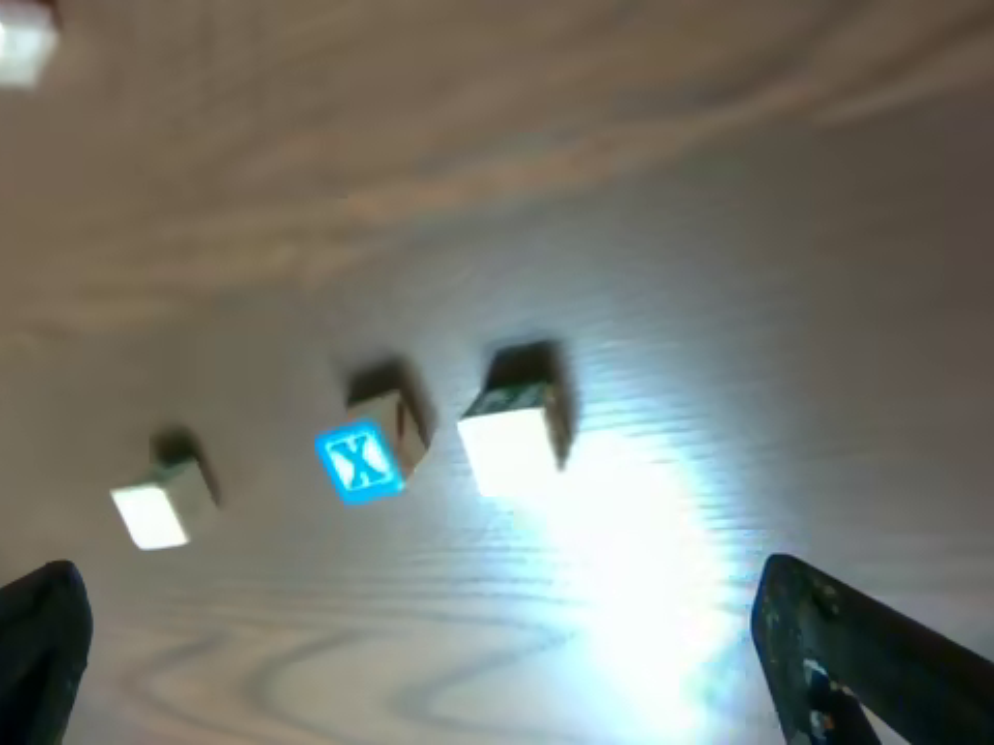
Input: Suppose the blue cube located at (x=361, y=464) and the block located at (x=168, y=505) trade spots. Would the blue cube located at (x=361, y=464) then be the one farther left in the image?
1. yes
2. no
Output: 1.
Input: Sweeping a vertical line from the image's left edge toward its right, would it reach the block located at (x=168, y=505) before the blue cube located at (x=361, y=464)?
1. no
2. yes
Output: 2.
